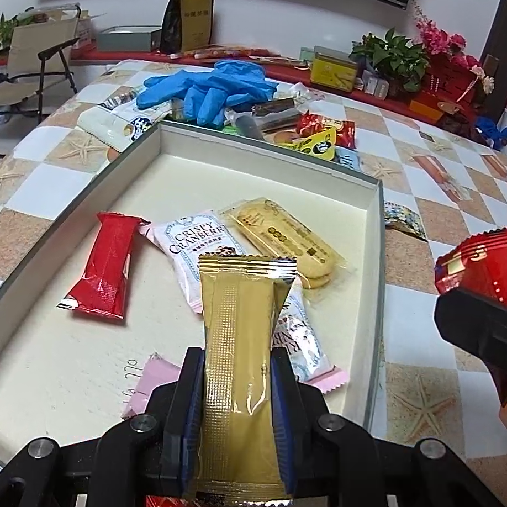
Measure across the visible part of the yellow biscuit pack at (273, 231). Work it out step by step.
Real size ≈ 8.2 cm
Edges: (240, 204), (331, 277)
Apparent size = √((331 − 240)² + (277 − 204)²) = 117 px
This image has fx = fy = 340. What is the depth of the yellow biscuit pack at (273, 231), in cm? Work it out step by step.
Distance from the camera = focal length × real size ÷ apparent size = 340 × 8.2 ÷ 117 = 23.8 cm
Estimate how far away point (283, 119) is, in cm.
35.3
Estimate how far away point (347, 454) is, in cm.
6.6
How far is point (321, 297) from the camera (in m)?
0.21
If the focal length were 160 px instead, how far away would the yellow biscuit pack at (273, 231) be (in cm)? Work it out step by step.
Distance from the camera = focal length × real size ÷ apparent size = 160 × 8.2 ÷ 117 = 11.2 cm
